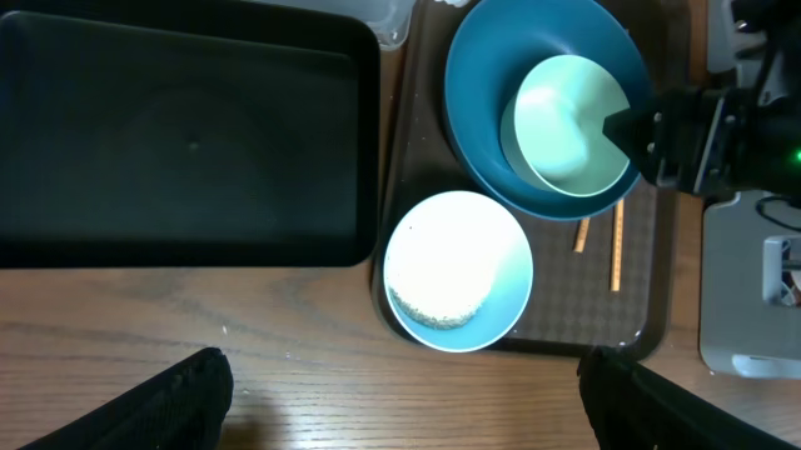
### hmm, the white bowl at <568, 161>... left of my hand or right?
The answer is right.

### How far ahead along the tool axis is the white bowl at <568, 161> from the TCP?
Around 29.4 cm forward.

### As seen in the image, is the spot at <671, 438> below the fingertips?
Yes.

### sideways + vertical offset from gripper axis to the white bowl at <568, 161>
Go 15.3 cm right and 4.0 cm down.

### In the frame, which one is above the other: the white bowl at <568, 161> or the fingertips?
In the frame, the white bowl at <568, 161> is above the fingertips.

